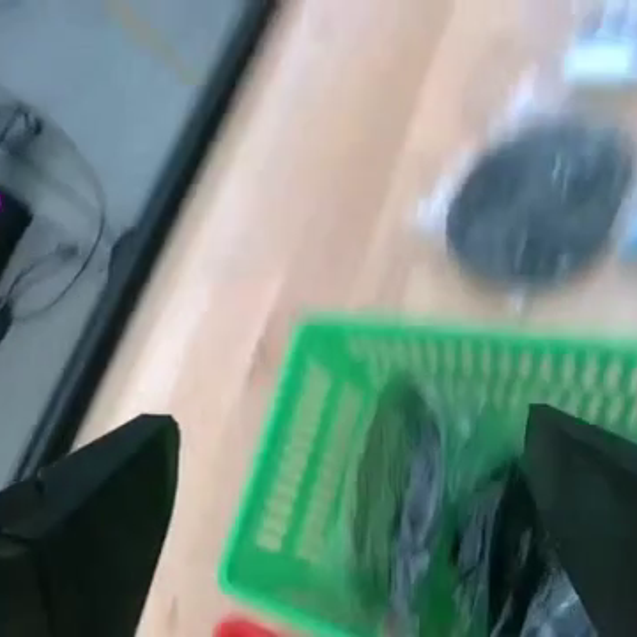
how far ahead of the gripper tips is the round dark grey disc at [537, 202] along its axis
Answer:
6.6 in
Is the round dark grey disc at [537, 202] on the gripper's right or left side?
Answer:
right
